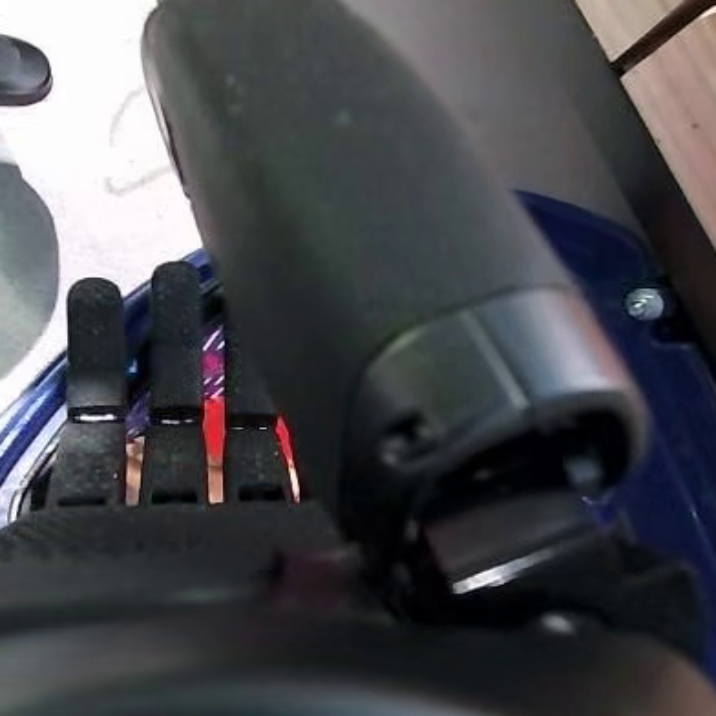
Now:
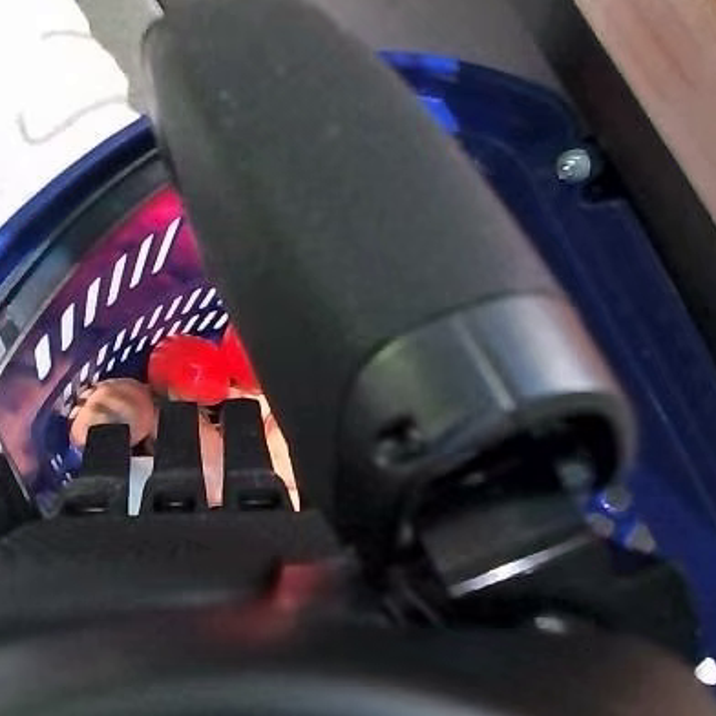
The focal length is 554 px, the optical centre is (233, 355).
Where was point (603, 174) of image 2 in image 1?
[675, 316]
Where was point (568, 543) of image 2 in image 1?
on the gripper
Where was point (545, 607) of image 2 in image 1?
on the gripper
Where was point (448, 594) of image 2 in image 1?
on the gripper
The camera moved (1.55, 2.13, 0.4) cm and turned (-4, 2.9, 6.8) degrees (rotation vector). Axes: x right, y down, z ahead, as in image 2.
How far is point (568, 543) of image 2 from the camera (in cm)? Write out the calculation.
Same point in image 1: it moves with the camera, so can't triangulate
Depth by eye ~ 5.5 cm
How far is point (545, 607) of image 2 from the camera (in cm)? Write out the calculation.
Same point in image 1: it moves with the camera, so can't triangulate
Depth by eye ~ 5.5 cm
